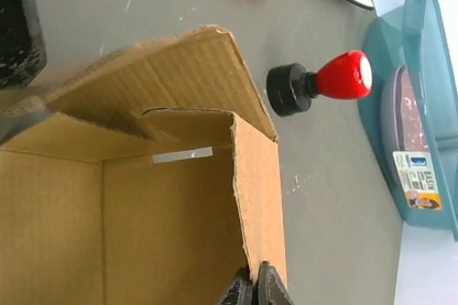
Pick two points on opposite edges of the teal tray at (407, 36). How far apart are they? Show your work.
Real size ≈ 31.6 cm
Edges: (390, 12), (434, 228)
Size in pixels = sqrt((434 - 390)^2 + (228 - 12)^2) = 220 px
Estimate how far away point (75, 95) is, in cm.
14.9
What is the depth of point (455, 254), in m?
0.688
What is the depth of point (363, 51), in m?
0.571
